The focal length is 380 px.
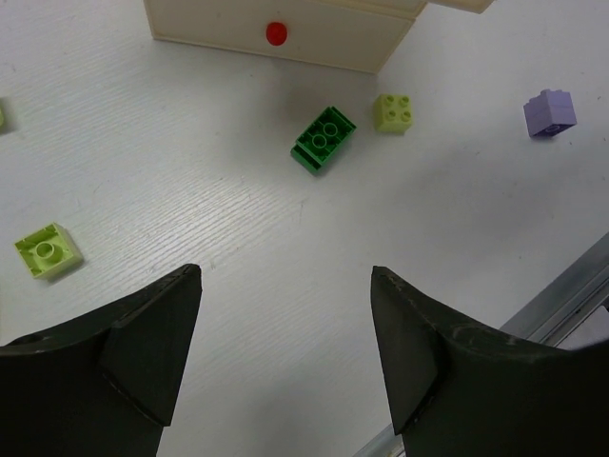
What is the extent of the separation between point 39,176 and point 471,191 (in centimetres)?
40.5

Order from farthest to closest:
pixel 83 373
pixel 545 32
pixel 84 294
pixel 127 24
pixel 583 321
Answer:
pixel 545 32
pixel 583 321
pixel 127 24
pixel 84 294
pixel 83 373

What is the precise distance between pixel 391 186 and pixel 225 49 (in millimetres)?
212

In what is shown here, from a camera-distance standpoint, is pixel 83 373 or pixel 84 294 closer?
pixel 83 373

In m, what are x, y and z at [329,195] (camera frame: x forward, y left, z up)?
(0.357, -0.031, 0.035)

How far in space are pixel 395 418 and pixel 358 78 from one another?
1.157 feet

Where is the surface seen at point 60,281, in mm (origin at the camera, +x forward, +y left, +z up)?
(295, 189, -39)

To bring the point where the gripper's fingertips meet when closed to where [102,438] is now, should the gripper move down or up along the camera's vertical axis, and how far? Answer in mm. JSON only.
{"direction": "down", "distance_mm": 28}

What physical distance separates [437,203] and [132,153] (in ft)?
0.965

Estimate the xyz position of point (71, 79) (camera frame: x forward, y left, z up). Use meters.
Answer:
(0.328, 0.200, 0.135)

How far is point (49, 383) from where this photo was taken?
61mm

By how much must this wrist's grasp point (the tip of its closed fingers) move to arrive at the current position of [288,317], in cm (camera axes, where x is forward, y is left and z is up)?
(17.8, 0.2, -5.8)

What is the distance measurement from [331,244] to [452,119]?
198 millimetres

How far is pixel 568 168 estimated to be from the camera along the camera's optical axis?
422 millimetres

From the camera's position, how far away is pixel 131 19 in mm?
350

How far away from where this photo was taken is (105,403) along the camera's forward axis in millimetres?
79

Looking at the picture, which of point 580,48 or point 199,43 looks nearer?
point 199,43

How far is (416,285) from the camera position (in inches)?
14.06

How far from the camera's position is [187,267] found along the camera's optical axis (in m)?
0.141

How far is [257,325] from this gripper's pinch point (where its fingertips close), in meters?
0.184

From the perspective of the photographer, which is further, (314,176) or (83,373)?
(314,176)

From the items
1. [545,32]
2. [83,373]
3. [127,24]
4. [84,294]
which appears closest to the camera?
[83,373]

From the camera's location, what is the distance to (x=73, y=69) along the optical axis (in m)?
0.330

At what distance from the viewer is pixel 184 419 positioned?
29.5 cm

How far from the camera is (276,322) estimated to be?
1.063ft

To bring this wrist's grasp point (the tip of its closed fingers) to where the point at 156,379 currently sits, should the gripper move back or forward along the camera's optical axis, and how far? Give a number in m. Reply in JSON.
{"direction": "back", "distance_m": 0.044}

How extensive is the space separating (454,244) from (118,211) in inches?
12.45
